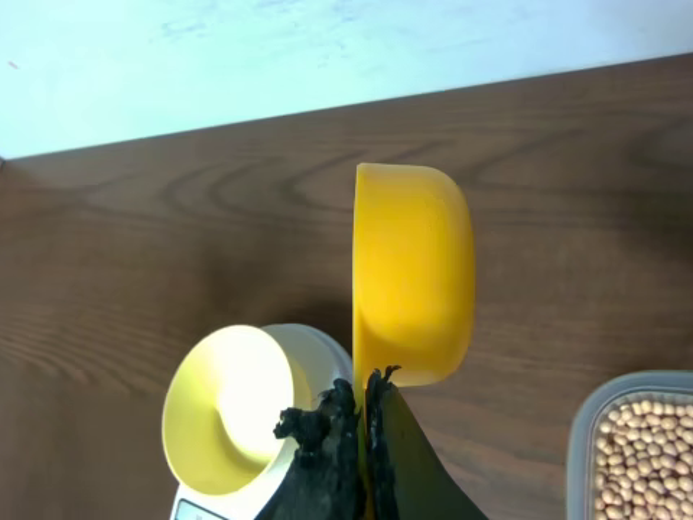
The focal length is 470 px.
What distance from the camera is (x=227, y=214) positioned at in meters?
0.542

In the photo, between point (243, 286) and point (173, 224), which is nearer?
point (243, 286)

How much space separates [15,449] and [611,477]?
61.6 cm

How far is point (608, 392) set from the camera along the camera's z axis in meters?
0.245

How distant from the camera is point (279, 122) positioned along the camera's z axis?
56.4 centimetres

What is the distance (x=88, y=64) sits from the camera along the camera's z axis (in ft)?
1.833

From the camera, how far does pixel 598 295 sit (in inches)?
13.08

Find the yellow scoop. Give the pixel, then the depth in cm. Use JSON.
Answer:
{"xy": [413, 275], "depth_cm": 10.7}

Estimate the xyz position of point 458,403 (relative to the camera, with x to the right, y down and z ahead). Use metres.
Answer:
(0.083, 0.106, 0.345)

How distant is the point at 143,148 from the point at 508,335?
1.908 feet

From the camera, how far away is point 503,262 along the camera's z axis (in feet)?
1.227

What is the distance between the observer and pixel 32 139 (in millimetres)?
786

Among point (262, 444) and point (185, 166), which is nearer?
point (262, 444)

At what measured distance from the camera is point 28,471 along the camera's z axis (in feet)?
1.702

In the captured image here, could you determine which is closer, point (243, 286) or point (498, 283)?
point (498, 283)

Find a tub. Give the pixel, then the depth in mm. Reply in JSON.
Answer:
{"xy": [585, 434], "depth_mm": 242}

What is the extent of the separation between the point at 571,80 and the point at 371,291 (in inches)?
15.80

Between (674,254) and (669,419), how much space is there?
0.129 metres

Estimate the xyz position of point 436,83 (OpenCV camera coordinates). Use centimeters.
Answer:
(9.1, -17.7, 46.7)
